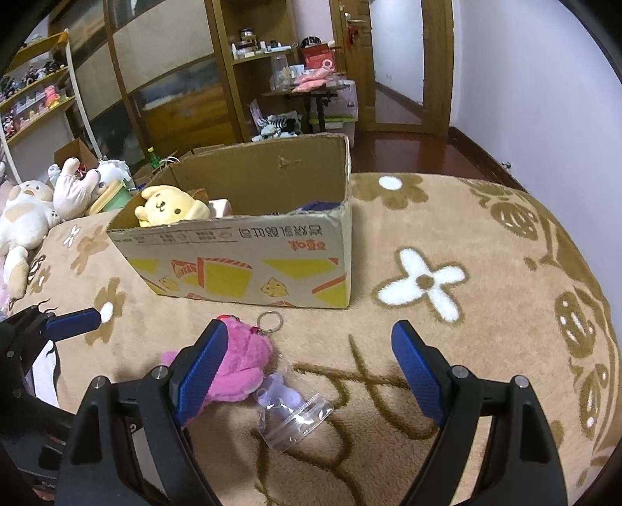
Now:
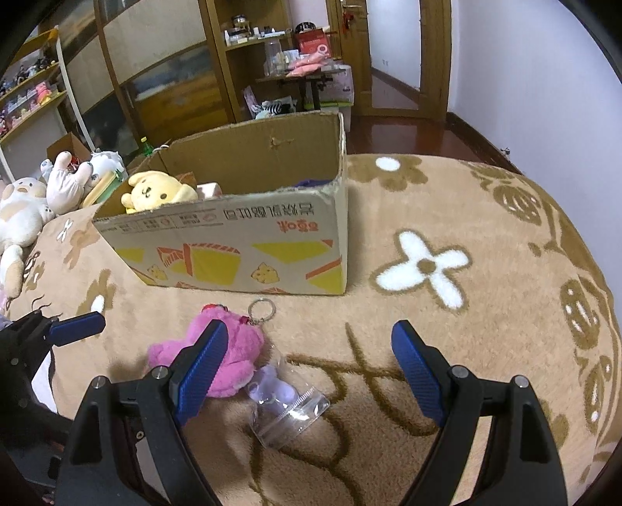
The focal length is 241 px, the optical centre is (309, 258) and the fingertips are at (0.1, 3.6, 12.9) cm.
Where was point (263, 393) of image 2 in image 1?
[271, 398]
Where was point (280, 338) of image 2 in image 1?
[287, 348]
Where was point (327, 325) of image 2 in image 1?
[331, 336]
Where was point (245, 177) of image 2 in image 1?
[253, 194]
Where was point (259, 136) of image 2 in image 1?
[268, 156]
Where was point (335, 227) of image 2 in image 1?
[341, 247]
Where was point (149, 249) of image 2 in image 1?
[163, 261]
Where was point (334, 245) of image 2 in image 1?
[340, 263]
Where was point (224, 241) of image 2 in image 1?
[237, 256]
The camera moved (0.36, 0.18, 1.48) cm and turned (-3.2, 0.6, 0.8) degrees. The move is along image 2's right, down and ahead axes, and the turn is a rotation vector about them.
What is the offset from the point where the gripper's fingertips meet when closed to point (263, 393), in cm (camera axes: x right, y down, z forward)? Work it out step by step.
Same point in image 1: (271, 398)
Lens distortion: too large to triangulate
Depth by eye ≈ 15.1 cm
Right of the camera ≈ -3.3 cm
Down from the camera ≈ 9.7 cm
Offset = (right, down, depth) - fingertips = (-3.3, 9.7, 15.1) - (0.1, 3.6, 12.9) = (-3.4, 6.1, 2.2) cm
Between the fingers? no
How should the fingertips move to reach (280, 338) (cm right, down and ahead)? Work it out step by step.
Same point in image 1: (287, 348)
Lens distortion: small
Without the rotation = (287, 348) rotated by (3.2, -0.6, -0.8) degrees = (286, 333)
Disparity in x = 286 - 280 = 6 px, too small to triangulate
Depth by eye ≈ 18.8 cm
Right of the camera ≈ -2.4 cm
Down from the camera ≈ 6.5 cm
Offset = (right, down, depth) - fingertips = (-2.4, 6.5, 18.8) - (0.1, 3.6, 12.9) = (-2.5, 2.9, 5.9) cm
Between the fingers? no
